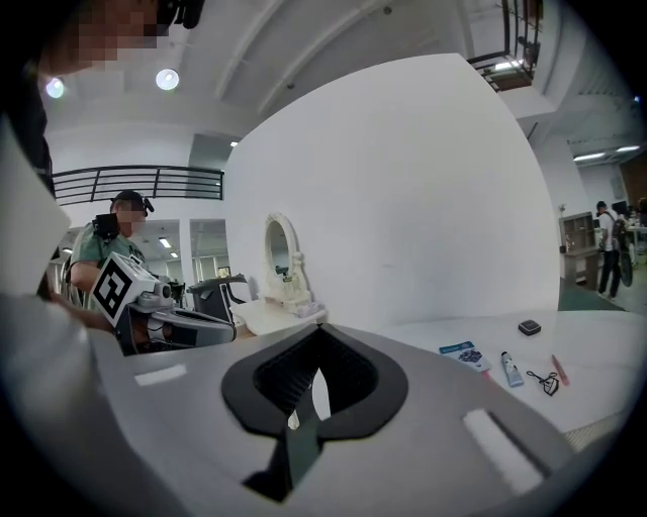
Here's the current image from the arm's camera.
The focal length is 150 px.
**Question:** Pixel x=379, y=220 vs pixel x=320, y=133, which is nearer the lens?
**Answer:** pixel x=379, y=220

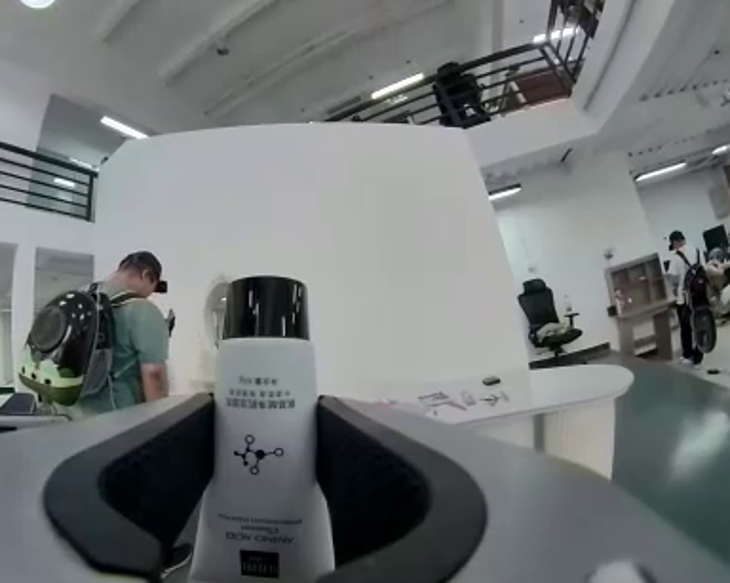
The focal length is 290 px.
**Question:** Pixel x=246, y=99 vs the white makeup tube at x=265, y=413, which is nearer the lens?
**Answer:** white makeup tube at x=265, y=413

